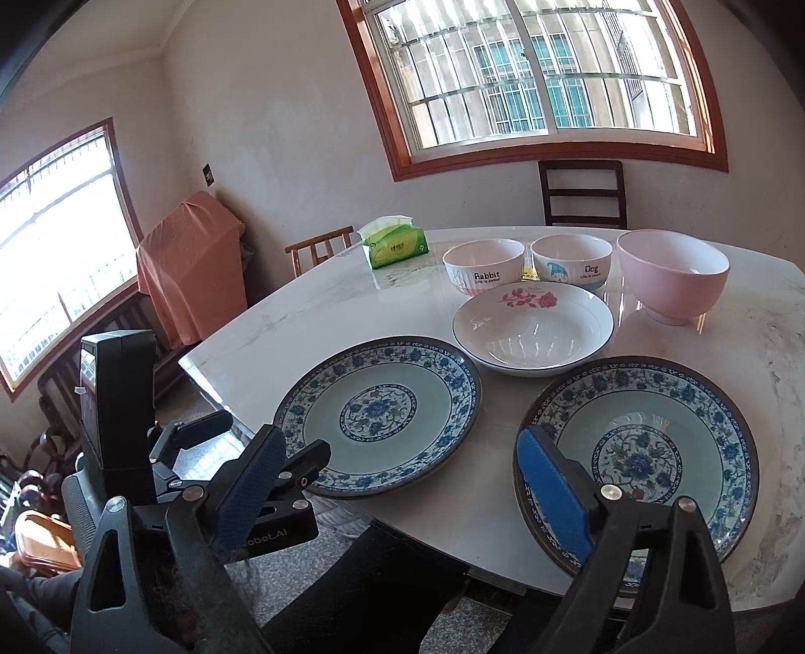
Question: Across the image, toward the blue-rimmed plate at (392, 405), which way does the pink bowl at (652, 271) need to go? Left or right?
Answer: left

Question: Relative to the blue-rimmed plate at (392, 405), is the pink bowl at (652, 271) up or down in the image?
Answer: up

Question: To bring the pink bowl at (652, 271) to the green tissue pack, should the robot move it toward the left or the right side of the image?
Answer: left

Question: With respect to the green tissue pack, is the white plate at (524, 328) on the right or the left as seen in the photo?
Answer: right

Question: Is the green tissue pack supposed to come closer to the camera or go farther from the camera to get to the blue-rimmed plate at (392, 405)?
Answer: closer

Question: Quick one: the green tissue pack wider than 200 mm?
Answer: no

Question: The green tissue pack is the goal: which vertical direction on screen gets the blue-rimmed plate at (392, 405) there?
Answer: up

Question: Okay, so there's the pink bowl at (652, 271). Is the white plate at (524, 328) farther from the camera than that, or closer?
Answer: farther

